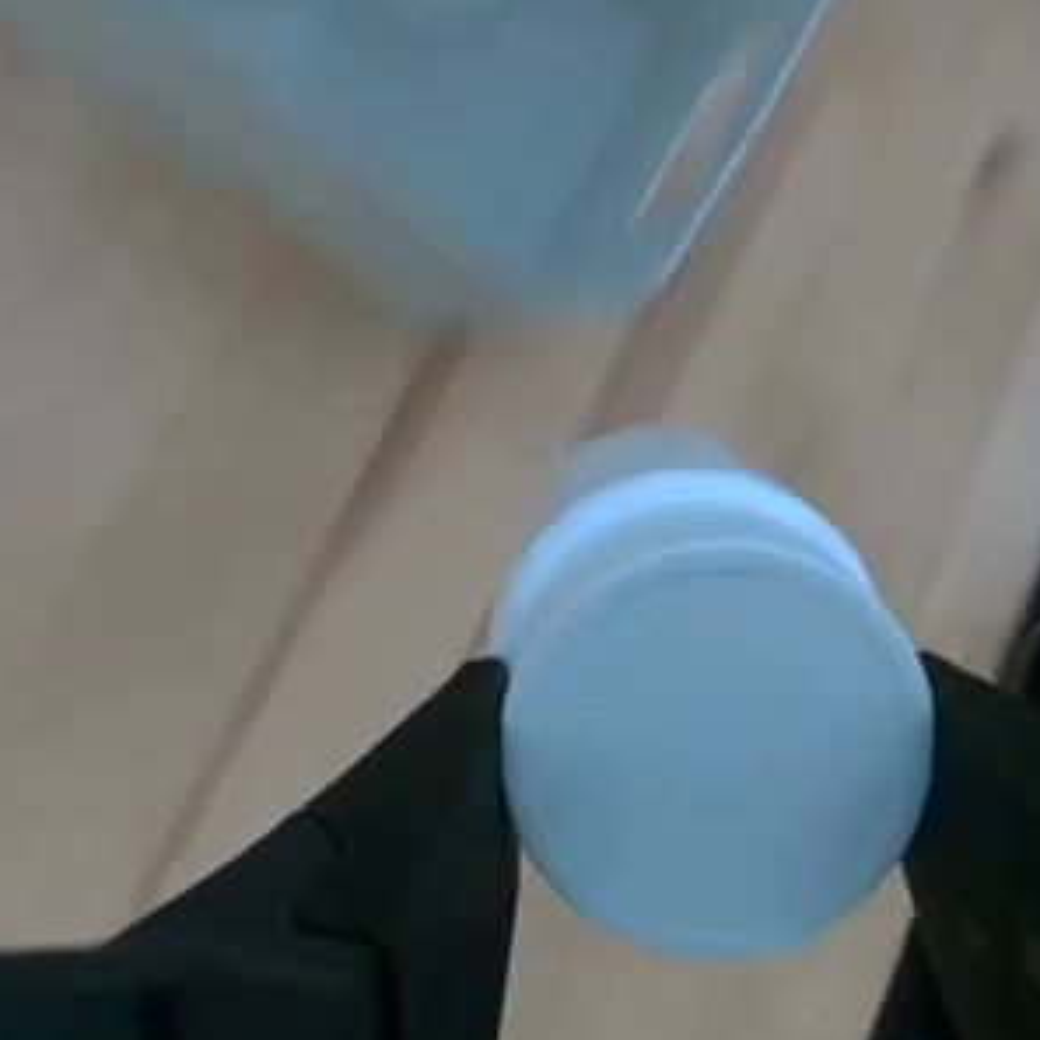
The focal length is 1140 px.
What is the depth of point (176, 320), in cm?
27.2
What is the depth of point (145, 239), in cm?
26.9
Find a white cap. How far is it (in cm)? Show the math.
Position in the image: (723, 716)
Opposite edges: (705, 506), (728, 957)
Size in pixels = √((728 - 705)² + (957 - 506)²) = 452 px
Real size ≈ 3.9 cm
Distance from the camera = focal length × real size / size in pixels = 1140 × 3.9 / 452 = 9.8 cm
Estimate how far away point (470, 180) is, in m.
0.308
